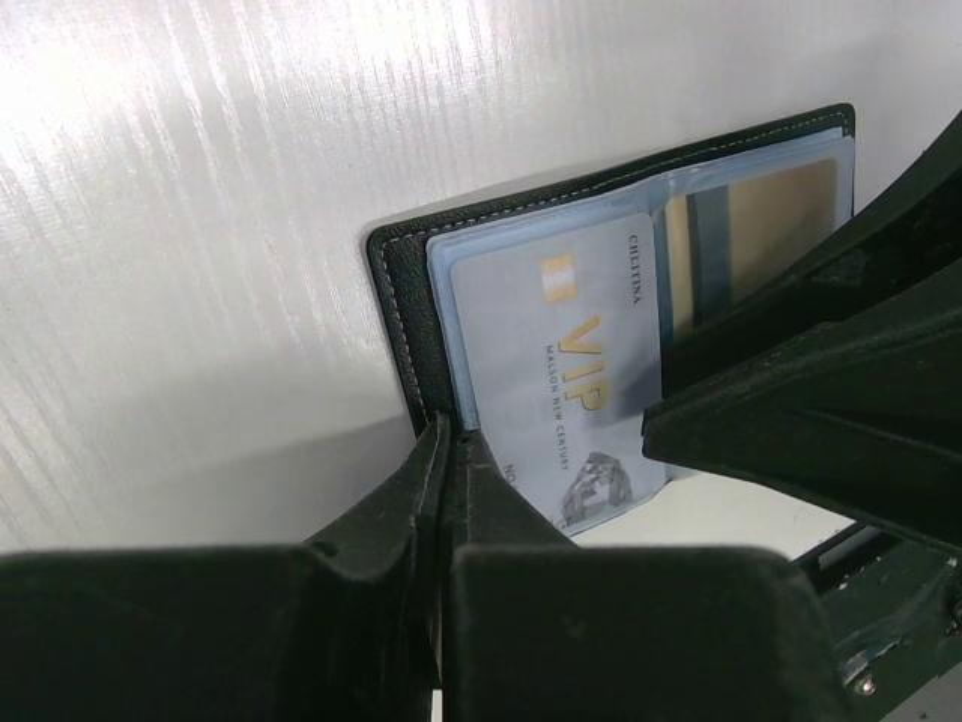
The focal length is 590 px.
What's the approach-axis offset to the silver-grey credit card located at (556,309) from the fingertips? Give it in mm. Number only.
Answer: 25
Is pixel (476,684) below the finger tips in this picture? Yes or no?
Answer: Yes
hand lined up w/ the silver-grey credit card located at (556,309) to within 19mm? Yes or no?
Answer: No
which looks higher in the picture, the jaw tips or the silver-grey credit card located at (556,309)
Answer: The silver-grey credit card located at (556,309)
